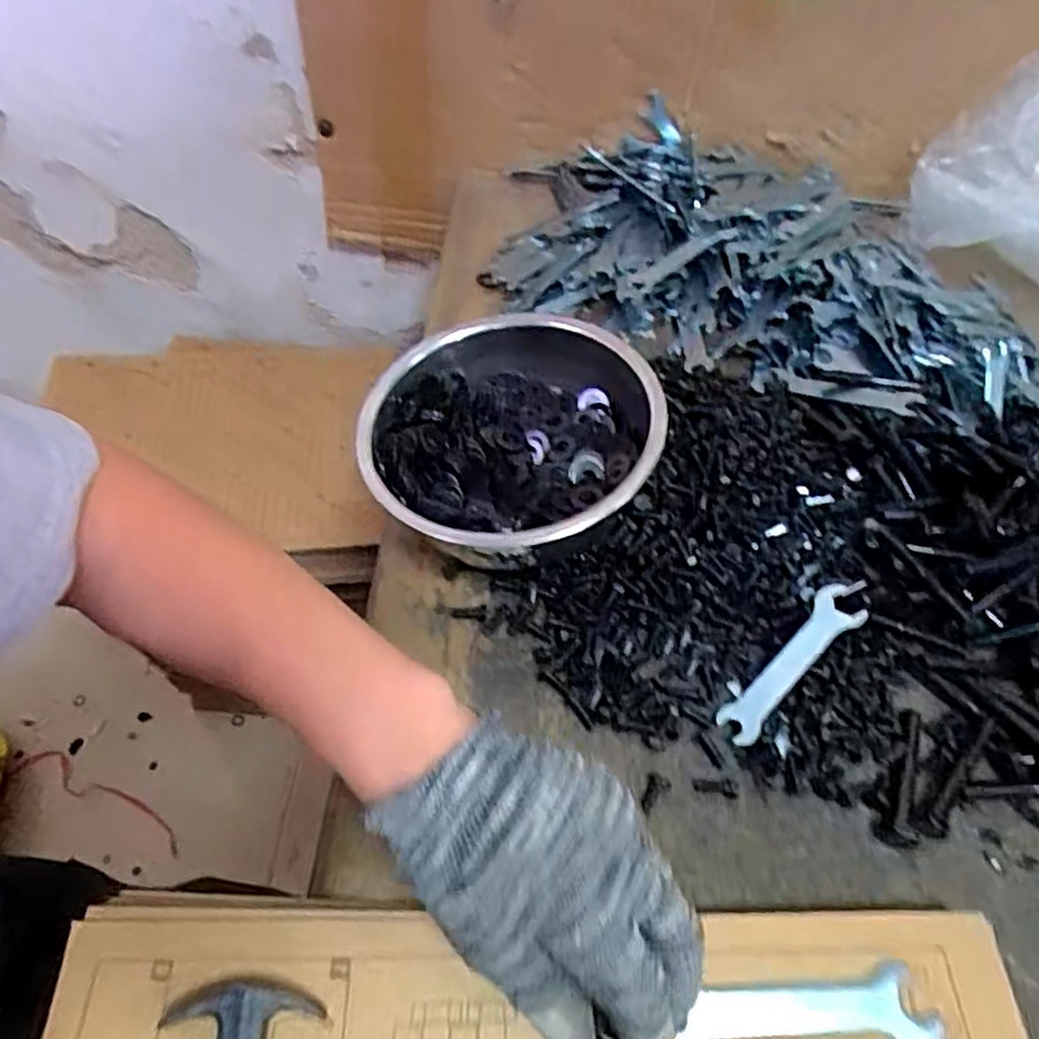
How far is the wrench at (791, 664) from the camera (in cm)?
38.9
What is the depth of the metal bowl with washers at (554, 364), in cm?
42.8
